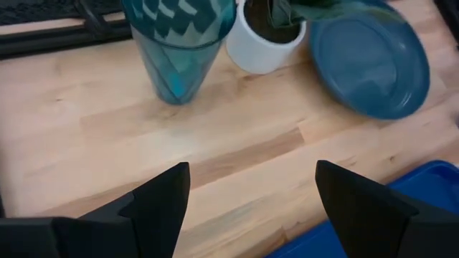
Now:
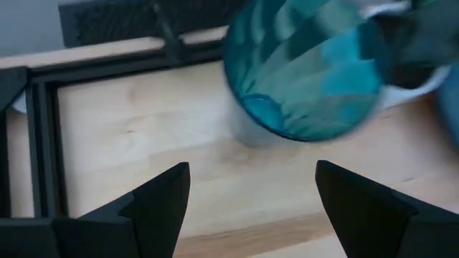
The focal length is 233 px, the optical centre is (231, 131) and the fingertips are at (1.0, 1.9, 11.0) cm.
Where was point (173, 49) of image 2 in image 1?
[93, 23]
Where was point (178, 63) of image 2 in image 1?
[100, 36]
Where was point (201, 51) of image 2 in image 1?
[121, 26]
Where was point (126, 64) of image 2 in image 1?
[50, 39]
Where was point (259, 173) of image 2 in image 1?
[184, 124]
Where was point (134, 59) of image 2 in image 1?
[57, 34]
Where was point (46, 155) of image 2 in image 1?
out of view
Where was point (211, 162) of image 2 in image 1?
[139, 120]
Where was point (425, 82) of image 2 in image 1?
[293, 39]
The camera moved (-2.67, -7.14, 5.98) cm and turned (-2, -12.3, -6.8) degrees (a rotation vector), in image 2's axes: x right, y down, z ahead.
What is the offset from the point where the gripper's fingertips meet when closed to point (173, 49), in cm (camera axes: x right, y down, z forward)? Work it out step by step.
Match in image 1: (93, 23)
Lens distortion: small
With the camera's turn undone = (93, 23) rotated by (2, 12.3, 6.8) degrees = (165, 11)
Disparity in y = 11 - 49 = -38 px
Pixels from centre = 11 - 131 = -120 px
Depth = (focal length * move down - pixels from centre * move ahead) / disparity = (233 * (-7.14) - (-120) * 5.98) / (-38) = (-1663.62 - (-717.6)) / (-38) = -946.02 / (-38) = 24.9 cm
Right of the camera = (x - centre x) * depth / focal length = (173 - 231) * 24.9 / 233 = -6.2 cm
Down from the camera = (y - centre y) * depth / focal length = (49 - 131) * 24.9 / 233 = -8.8 cm
Offset = (right, down, depth) - fingertips = (-6.2, -8.8, 24.9) - (1.0, 1.9, 11.0) = (-7.2, -10.7, 13.9) cm
Would the fingertips close on that exact spot? no
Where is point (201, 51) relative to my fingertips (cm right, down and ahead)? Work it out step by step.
Match in image 1: (121, 26)
Lens distortion: small
With the camera's turn undone = (121, 26) rotated by (2, 12.3, 6.8) degrees = (189, 15)
Disparity in y = 15 - 51 = -36 px
Pixels from centre = 15 - 131 = -116 px
Depth = (focal length * move down - pixels from centre * move ahead) / disparity = (233 * (-7.14) - (-116) * 5.98) / (-36) = (-1663.62 - (-693.68)) / (-36) = -969.94 / (-36) = 26.9 cm
Right of the camera = (x - centre x) * depth / focal length = (201 - 231) * 26.9 / 233 = -3.5 cm
Down from the camera = (y - centre y) * depth / focal length = (51 - 131) * 26.9 / 233 = -9.2 cm
Offset = (right, down, depth) - fingertips = (-3.5, -9.2, 26.9) - (1.0, 1.9, 11.0) = (-4.5, -11.1, 15.9) cm
Would the fingertips close on that exact spot? no
